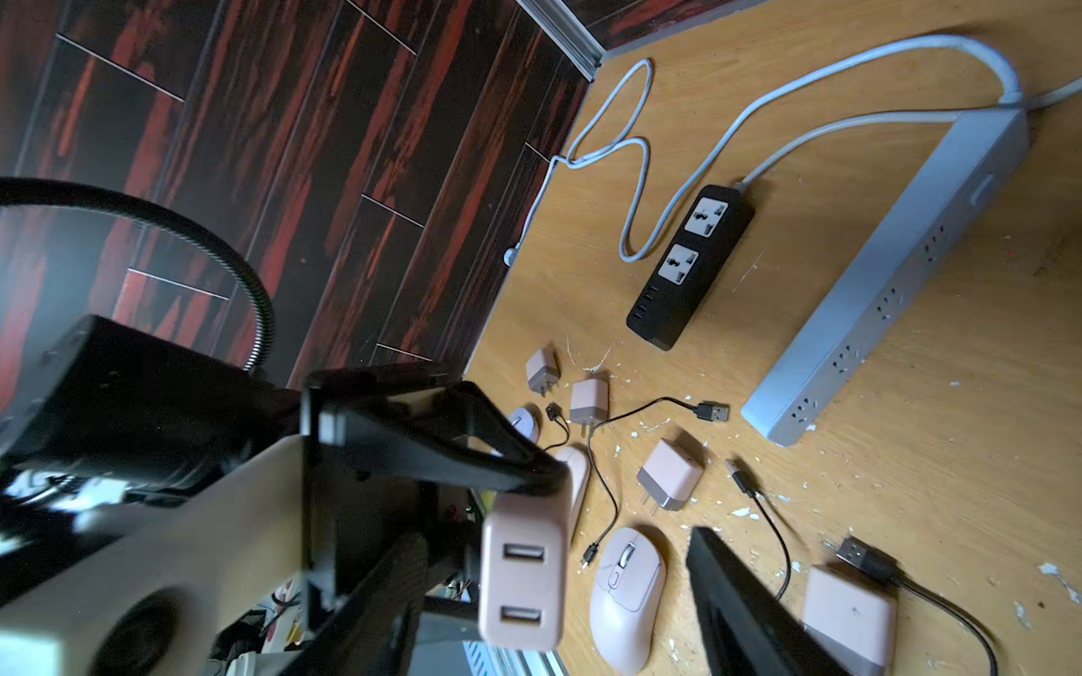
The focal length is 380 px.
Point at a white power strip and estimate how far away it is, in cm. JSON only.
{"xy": [978, 153], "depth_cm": 21.9}
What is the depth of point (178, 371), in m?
0.162
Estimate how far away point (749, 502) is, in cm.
29.9
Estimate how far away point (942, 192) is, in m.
0.227
